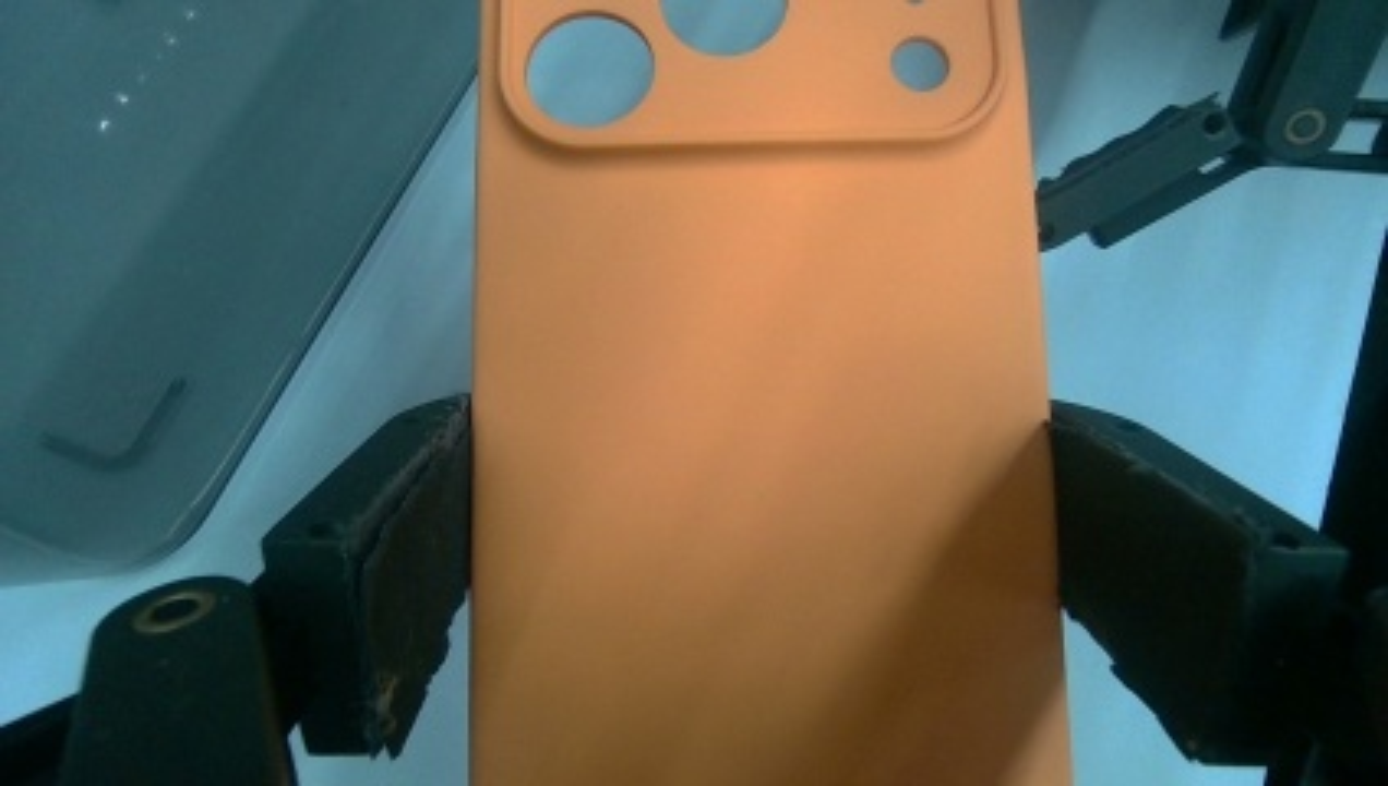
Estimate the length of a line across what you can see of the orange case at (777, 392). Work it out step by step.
Actual size ≈ 6.7 cm
Edges: (476, 392), (1045, 392)
Size in pixels = 1045 − 476 = 569 px
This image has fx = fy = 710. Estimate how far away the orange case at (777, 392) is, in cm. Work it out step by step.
Distance = focal length × actual size / size in pixels = 710 × 6.7 / 569 = 8.4 cm
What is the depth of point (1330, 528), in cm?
17.5
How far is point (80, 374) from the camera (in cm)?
14.7
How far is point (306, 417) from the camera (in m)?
0.152
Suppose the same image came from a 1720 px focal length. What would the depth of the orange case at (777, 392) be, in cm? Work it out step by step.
Distance = focal length × actual size / size in pixels = 1720 × 6.7 / 569 = 20.3 cm
